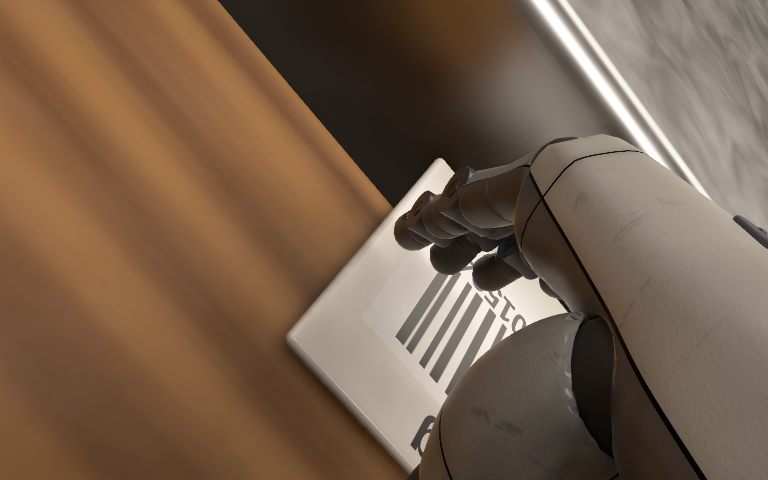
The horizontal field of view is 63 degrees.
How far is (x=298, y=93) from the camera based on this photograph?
40.4cm

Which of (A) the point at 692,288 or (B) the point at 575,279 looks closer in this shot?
(A) the point at 692,288

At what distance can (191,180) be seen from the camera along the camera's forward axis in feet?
0.743

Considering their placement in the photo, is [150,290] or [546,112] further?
[546,112]

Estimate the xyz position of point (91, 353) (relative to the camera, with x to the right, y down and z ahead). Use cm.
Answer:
(-8.6, 3.3, 18.3)

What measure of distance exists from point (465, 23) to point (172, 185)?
183mm

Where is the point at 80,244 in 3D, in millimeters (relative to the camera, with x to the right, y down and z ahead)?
(-94, 1, 193)

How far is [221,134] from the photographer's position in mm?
243

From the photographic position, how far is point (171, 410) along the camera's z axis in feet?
0.628

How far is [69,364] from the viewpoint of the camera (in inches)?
7.03

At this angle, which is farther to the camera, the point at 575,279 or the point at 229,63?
the point at 229,63

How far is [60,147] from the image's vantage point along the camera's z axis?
0.658ft

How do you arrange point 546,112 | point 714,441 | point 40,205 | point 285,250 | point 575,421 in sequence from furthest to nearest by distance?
point 546,112 → point 285,250 → point 40,205 → point 575,421 → point 714,441

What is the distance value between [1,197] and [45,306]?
0.035 meters

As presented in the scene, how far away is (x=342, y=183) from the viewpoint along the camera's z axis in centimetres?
27.4

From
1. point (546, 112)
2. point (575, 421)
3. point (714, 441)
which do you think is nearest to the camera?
point (714, 441)

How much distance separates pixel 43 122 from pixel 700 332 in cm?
19.8

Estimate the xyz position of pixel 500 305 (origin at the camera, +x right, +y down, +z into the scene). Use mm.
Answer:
(56, 32, 302)

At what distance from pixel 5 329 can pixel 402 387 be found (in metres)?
0.137

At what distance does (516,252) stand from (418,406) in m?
0.076

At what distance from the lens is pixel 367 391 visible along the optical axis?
23.3cm

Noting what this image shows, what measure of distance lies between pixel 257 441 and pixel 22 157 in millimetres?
115

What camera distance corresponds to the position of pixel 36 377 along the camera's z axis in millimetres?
172
